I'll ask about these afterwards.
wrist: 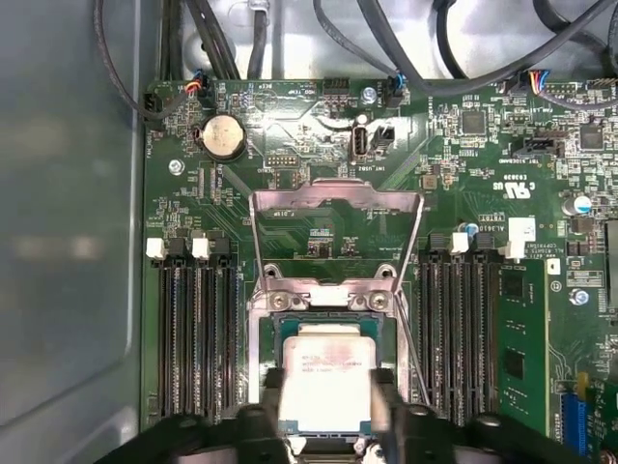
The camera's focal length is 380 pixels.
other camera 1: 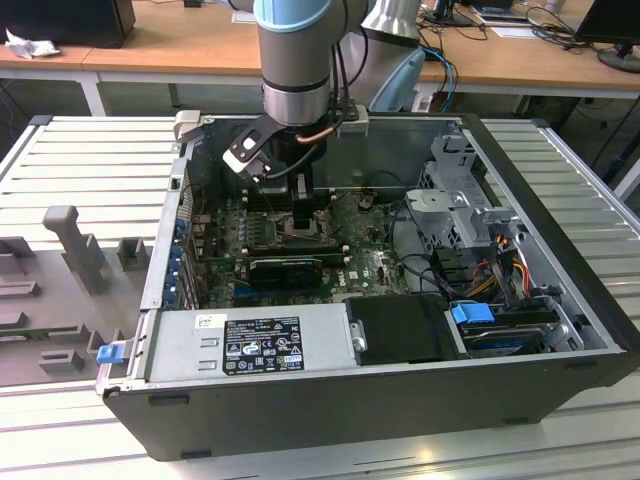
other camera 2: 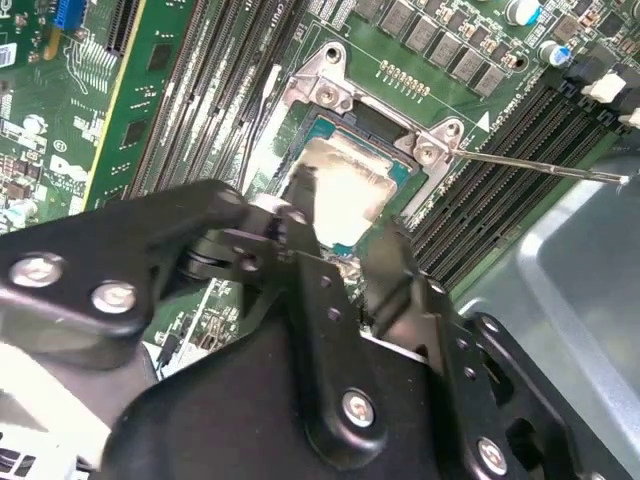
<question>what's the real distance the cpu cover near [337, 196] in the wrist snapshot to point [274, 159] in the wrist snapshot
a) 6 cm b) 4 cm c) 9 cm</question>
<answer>b) 4 cm</answer>
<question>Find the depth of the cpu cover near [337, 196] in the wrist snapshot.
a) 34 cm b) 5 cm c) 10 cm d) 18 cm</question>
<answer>d) 18 cm</answer>
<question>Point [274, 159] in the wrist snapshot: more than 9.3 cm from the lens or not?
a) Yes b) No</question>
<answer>a) Yes</answer>
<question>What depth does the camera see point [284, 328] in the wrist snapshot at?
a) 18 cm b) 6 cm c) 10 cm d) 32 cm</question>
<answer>a) 18 cm</answer>
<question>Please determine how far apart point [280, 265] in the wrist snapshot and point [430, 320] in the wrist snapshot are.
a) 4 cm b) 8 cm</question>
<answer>b) 8 cm</answer>
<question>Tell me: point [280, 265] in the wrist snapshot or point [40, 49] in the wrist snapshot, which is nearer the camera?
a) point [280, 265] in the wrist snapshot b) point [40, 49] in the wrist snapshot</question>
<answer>b) point [40, 49] in the wrist snapshot</answer>
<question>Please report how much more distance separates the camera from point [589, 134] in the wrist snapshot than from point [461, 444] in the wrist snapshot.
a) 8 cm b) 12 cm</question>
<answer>a) 8 cm</answer>
